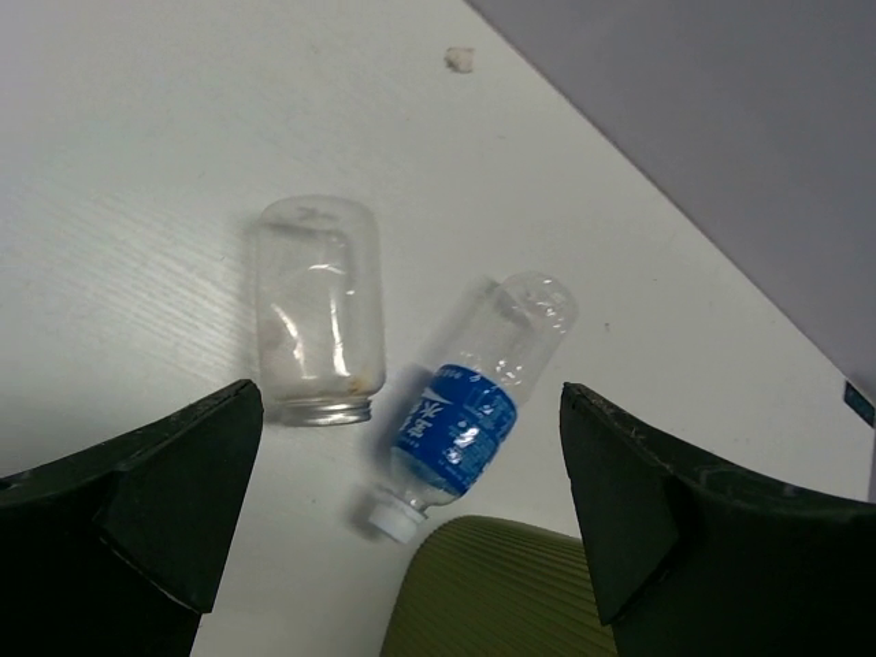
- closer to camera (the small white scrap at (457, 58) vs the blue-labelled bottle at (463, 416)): blue-labelled bottle
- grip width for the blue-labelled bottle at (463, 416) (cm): 6.0
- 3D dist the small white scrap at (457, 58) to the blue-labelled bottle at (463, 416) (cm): 28.9
